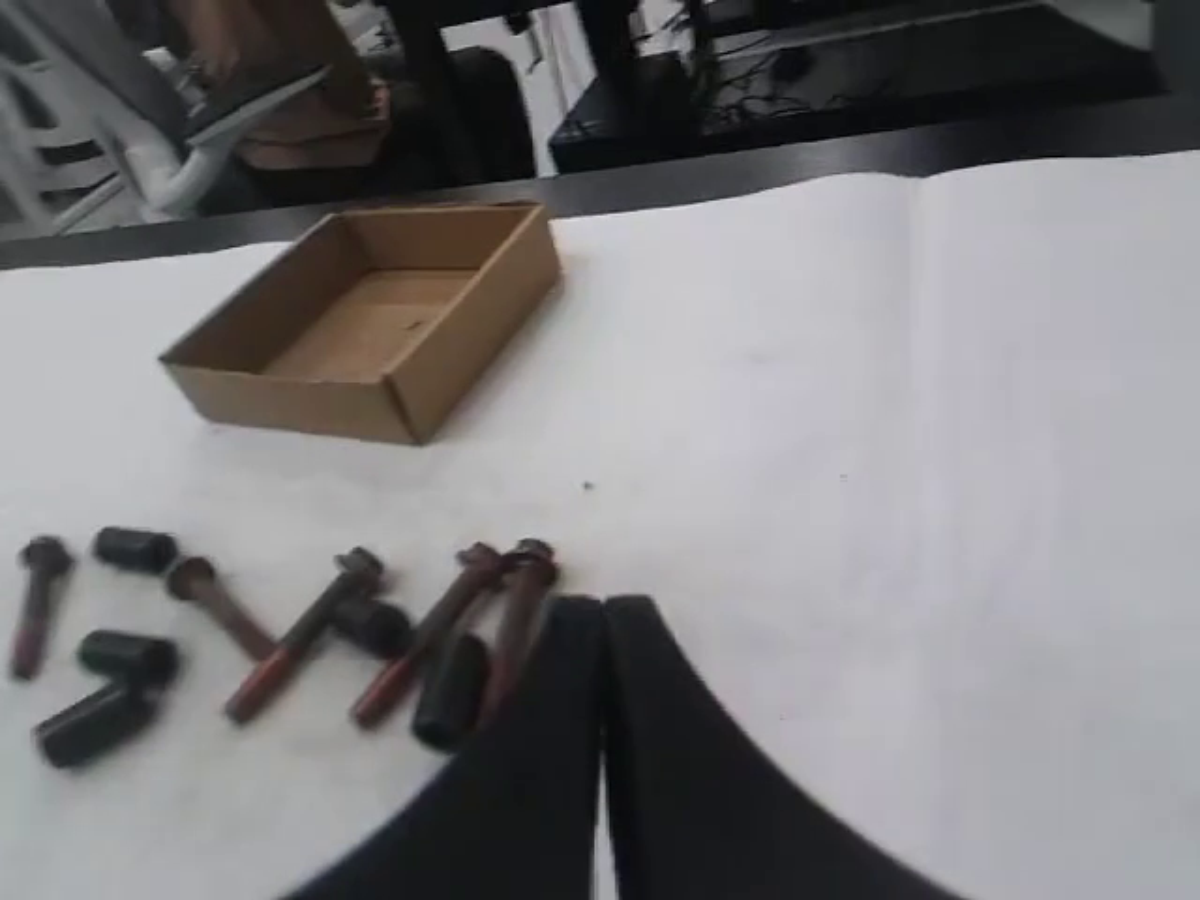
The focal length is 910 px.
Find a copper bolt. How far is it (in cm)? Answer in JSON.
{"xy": [394, 683], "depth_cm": 29.5}
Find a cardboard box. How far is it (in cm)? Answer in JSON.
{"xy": [364, 332], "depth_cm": 49.0}
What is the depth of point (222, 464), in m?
0.422
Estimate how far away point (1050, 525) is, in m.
0.286
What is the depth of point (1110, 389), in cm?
32.6
